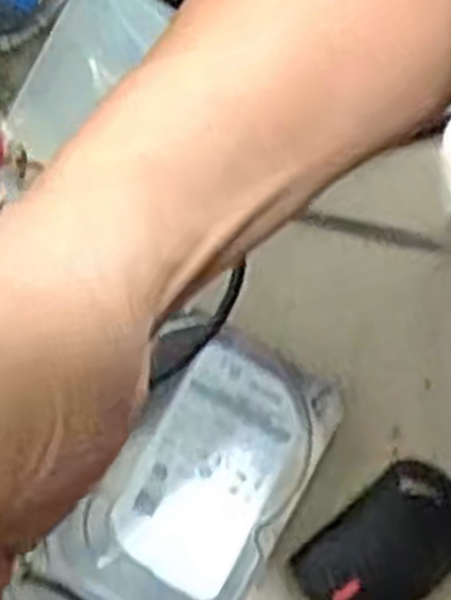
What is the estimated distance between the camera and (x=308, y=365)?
547 mm

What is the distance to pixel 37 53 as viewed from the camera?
0.529 metres

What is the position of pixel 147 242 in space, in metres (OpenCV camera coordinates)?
(-0.017, -0.013, 0.227)

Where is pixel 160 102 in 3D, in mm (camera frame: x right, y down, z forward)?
(-16, -49, 249)

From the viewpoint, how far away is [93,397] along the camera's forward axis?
0.194 m

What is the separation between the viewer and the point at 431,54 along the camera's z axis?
11.62 inches

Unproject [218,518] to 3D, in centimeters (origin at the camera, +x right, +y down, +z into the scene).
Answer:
(-0.4, 10.4, 49.9)

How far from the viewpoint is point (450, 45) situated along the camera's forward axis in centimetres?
29.7

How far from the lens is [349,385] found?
1.820 ft

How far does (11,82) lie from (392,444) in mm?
287

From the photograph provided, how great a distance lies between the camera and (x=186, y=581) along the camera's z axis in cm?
49.2

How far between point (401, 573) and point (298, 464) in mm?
73

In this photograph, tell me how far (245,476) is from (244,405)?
0.110 feet

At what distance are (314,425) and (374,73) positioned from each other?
0.868 ft

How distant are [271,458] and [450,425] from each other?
11.6 centimetres

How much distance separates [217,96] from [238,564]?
302mm

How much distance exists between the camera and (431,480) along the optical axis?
53.9cm

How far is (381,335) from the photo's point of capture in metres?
0.557
